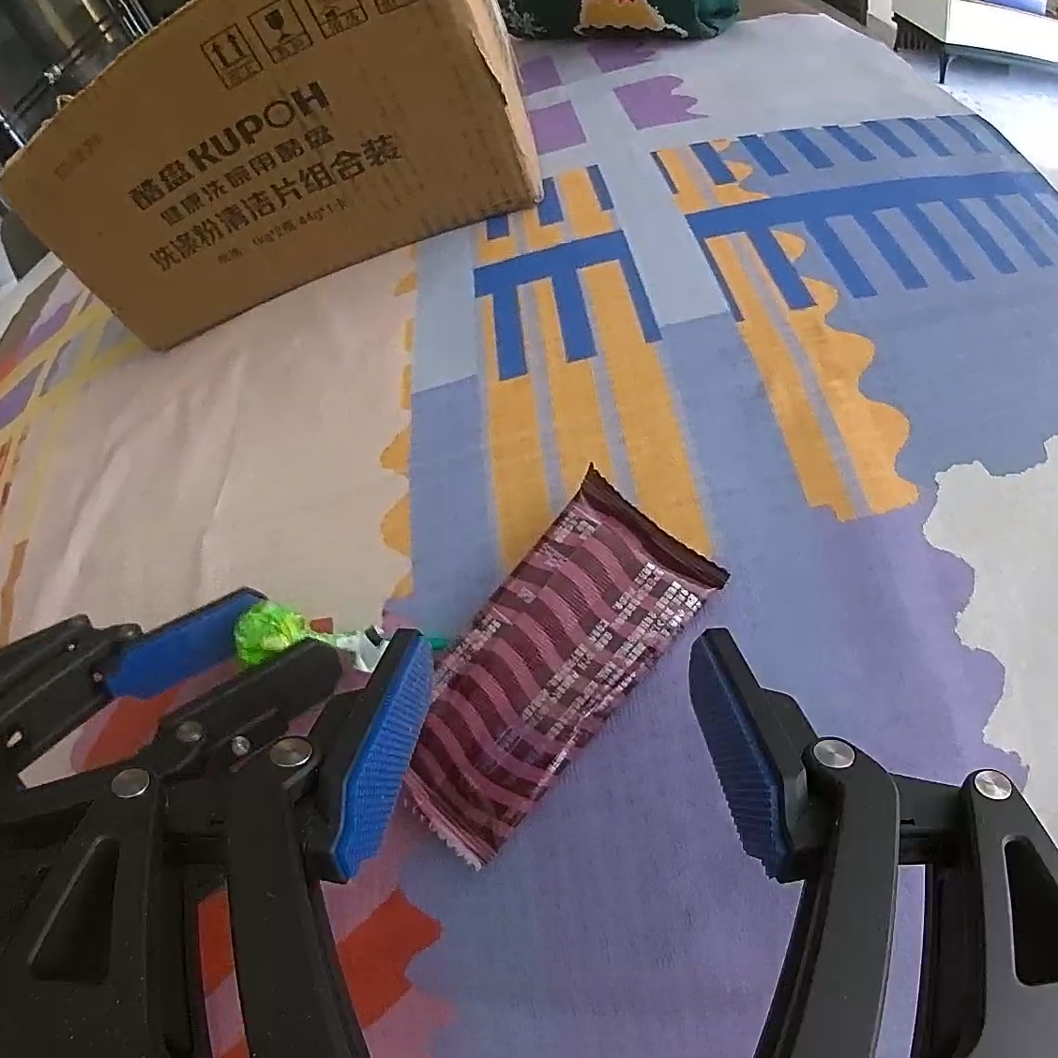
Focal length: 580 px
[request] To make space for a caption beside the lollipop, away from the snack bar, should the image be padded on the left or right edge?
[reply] left
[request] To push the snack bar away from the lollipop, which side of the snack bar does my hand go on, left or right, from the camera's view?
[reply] left
